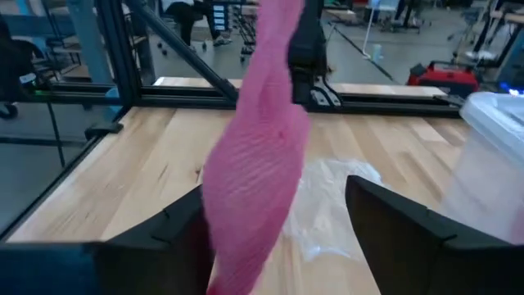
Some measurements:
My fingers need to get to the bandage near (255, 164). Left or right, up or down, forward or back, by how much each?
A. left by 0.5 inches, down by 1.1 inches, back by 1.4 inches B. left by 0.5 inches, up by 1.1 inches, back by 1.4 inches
B
